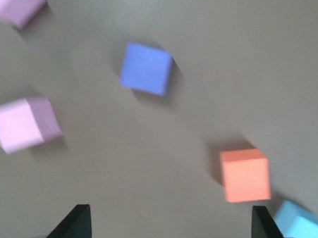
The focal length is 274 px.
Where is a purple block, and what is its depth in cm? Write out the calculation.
Location: (146, 69)
Opposite edges: (122, 63), (170, 75)
Size in the image = sqrt((170 - 122)^2 + (75 - 63)^2) = 49 px
True size ≈ 6.9 cm
Depth = focal length * true size / size in the image = 274 * 6.9 / 49 = 38.6 cm
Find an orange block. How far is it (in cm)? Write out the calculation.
Location: (246, 175)
Opposite edges: (243, 150), (247, 201)
Size in the image = sqrt((247 - 243)^2 + (201 - 150)^2) = 51 px
True size ≈ 7.8 cm
Depth = focal length * true size / size in the image = 274 * 7.8 / 51 = 41.9 cm
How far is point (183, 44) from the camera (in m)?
0.436
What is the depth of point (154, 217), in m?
0.467
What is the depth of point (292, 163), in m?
0.452
